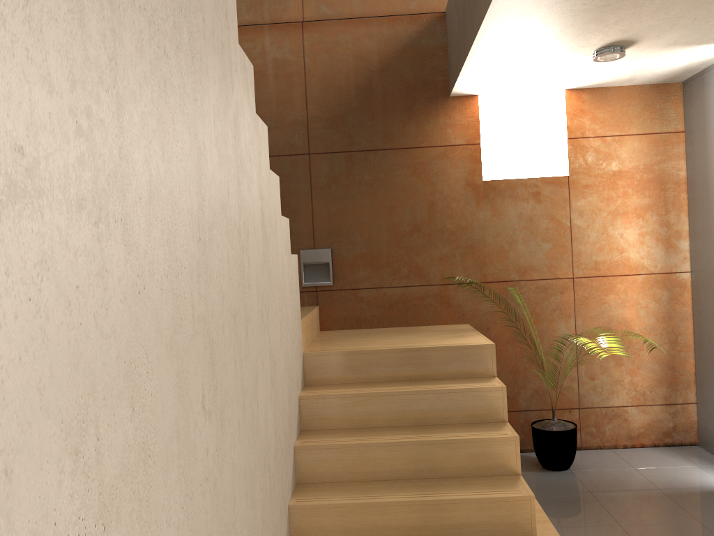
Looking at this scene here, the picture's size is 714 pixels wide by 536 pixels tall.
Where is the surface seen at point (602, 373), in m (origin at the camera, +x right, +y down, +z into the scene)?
(1.72, 0.73, 4.33)

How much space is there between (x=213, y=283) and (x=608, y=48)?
283cm

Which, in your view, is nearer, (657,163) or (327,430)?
(327,430)

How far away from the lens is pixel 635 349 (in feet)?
14.2

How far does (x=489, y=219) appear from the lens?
4.34m

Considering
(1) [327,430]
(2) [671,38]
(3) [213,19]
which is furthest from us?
(2) [671,38]

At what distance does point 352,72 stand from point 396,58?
322mm

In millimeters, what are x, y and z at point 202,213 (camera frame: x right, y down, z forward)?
(-394, -140, 1577)

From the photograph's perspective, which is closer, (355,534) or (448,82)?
(355,534)

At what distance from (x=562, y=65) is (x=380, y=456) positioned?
2543mm

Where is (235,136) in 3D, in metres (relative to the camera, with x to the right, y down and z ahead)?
(-0.39, -0.43, 2.00)

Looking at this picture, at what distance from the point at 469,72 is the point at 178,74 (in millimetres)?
2693

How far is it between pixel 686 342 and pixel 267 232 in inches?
129

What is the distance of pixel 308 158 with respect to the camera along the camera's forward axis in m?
4.38

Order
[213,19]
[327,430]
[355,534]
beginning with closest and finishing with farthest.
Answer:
[213,19], [355,534], [327,430]

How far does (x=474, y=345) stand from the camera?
3.36m

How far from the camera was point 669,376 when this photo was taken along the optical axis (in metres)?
4.32

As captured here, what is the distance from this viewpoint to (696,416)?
170 inches

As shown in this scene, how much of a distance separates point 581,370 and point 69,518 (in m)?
4.02

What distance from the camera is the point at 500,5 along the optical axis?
2773 mm

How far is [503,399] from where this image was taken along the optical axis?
311 cm

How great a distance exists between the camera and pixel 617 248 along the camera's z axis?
431 centimetres
